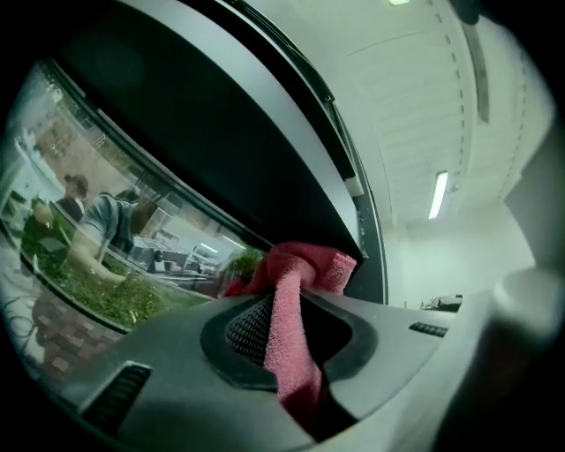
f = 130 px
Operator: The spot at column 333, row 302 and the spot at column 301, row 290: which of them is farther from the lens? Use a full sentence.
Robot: Looking at the spot at column 333, row 302 and the spot at column 301, row 290, the one further back is the spot at column 301, row 290.
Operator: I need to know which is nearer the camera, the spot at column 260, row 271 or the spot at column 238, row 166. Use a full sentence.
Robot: Between the spot at column 260, row 271 and the spot at column 238, row 166, the one that comes first in depth is the spot at column 238, row 166.
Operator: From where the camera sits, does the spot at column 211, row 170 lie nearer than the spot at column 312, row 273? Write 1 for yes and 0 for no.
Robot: 1
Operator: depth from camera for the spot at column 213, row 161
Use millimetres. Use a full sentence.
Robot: The spot at column 213, row 161 has a depth from the camera of 63mm.
